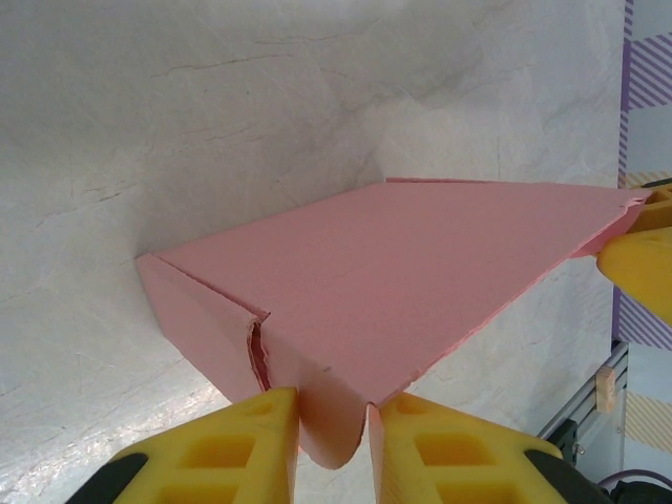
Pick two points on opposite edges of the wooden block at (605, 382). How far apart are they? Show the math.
True size: about 6.5 cm
Opposite edges: (605, 366), (605, 412)
Apparent size = 412 - 366 = 46 px
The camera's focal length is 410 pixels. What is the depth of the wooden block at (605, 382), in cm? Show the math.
Distance from the camera = focal length * true size / apparent size = 410 * 6.5 / 46 = 57.9 cm
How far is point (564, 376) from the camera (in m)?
0.495
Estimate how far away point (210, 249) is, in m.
0.171
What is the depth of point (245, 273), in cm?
13.7
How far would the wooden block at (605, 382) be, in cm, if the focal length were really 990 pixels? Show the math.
Distance from the camera = focal length * true size / apparent size = 990 * 6.5 / 46 = 139.9 cm
